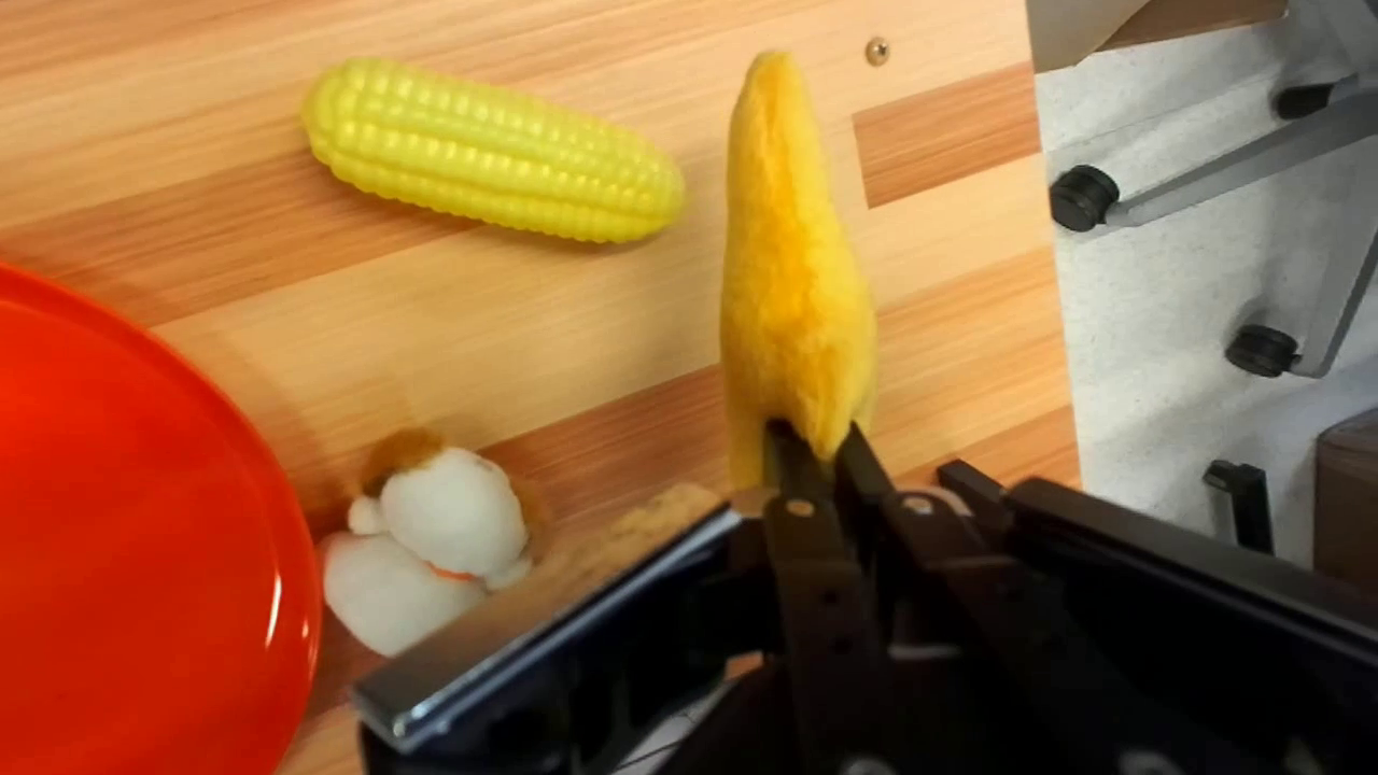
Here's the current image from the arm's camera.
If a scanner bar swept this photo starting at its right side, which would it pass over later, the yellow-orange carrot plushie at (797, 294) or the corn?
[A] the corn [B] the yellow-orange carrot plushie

[A]

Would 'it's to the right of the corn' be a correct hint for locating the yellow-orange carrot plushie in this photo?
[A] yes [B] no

[A]

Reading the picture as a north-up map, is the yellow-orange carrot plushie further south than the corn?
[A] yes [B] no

[A]

